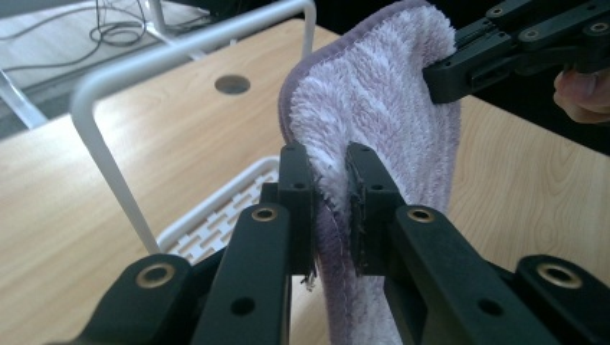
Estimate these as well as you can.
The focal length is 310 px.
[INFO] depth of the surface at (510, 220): 33.0cm
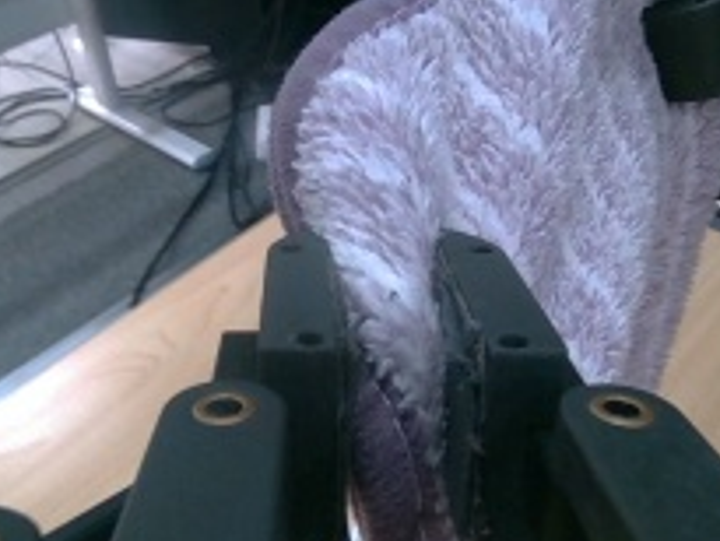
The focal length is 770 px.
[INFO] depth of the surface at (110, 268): 150.2cm
